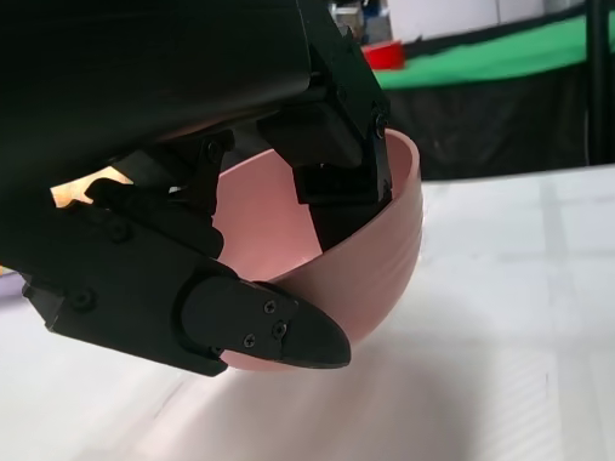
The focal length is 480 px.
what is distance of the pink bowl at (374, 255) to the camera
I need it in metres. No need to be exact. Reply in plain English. That's 0.14 meters.
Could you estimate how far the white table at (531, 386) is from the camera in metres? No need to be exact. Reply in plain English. Maybe 0.18 meters.
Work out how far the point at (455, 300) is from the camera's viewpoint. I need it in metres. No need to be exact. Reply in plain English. It's 0.26 meters away.
